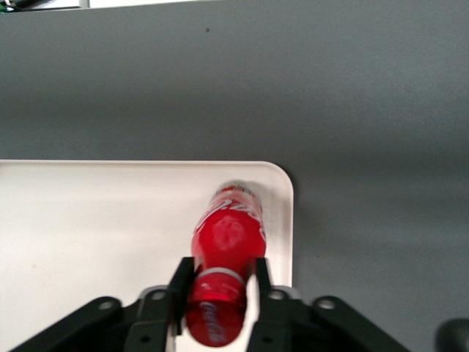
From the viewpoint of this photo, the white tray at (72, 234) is 0.333 meters away.
